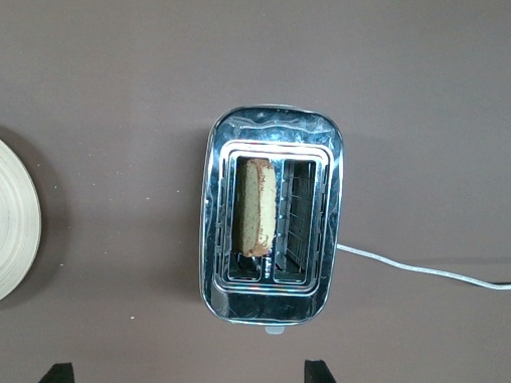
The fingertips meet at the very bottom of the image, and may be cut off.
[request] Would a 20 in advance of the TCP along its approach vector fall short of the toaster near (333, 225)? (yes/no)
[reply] no
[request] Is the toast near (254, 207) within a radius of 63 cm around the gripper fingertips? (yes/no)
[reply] yes
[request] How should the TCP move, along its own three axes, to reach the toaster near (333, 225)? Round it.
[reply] right by 6 in / up by 1 in / forward by 11 in
